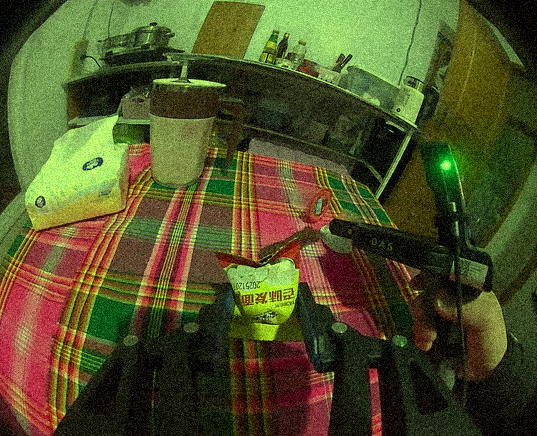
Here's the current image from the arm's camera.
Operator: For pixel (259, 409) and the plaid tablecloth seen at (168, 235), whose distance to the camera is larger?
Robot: plaid tablecloth seen at (168, 235)
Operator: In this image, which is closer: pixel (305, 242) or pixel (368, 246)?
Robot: pixel (368, 246)
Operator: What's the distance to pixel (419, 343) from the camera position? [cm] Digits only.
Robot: 13
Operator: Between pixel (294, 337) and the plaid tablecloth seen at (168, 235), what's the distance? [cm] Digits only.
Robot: 15
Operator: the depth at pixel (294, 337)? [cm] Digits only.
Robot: 11
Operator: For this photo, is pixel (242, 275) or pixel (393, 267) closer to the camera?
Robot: pixel (242, 275)
